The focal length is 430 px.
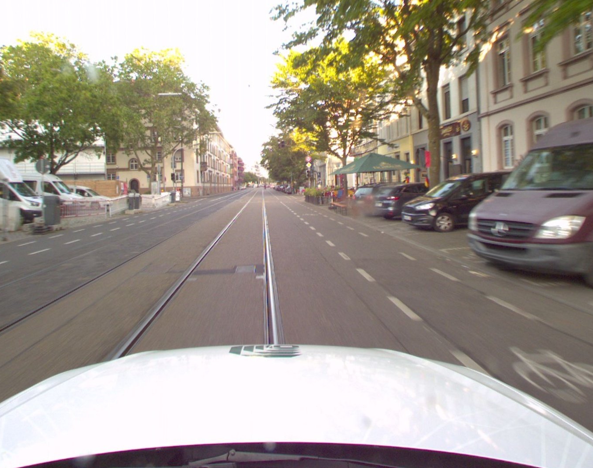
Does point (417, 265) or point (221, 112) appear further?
point (221, 112)

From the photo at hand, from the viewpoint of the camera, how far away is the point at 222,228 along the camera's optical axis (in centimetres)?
1571

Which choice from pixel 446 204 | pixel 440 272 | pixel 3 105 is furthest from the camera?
pixel 3 105

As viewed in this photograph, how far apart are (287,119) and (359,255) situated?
926 inches

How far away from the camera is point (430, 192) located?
14289 millimetres

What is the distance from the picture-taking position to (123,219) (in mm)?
23078

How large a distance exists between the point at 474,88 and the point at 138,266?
752 inches

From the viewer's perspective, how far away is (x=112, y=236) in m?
14.2

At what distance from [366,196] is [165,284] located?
44.6ft

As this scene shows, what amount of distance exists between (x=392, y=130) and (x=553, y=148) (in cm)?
2815

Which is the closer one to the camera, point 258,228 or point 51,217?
point 258,228

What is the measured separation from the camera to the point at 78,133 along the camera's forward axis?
23.6 metres

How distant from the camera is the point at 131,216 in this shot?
26.4m

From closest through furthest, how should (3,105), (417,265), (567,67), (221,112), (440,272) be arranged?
(440,272), (417,265), (567,67), (3,105), (221,112)

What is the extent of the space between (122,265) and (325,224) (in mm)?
9313

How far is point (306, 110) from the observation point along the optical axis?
30057 mm

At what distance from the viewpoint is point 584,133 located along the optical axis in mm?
7169

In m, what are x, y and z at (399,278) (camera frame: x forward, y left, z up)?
(7.36, -1.64, -0.69)

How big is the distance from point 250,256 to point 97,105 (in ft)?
69.5

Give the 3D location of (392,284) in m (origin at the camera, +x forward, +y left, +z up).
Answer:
(6.94, -1.44, -0.75)

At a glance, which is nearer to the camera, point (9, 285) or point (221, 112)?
point (9, 285)

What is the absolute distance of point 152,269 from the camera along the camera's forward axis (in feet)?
26.3

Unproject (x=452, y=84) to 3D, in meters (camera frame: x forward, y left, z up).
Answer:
(23.58, -8.43, 8.17)
